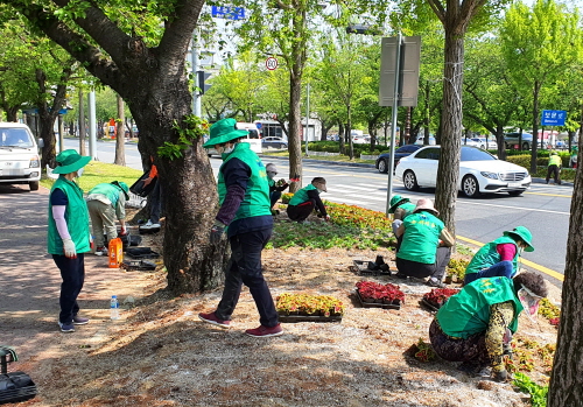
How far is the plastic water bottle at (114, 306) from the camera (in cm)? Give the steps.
Endpoints: (114, 295), (114, 320)
Physical size ~ 26.9 cm
Apparent size = 320 - 295 = 25 px
Focal length ~ 560 px
Depth = focal length * physical size / apparent size = 560 * 26.9 / 25 = 602.6 cm
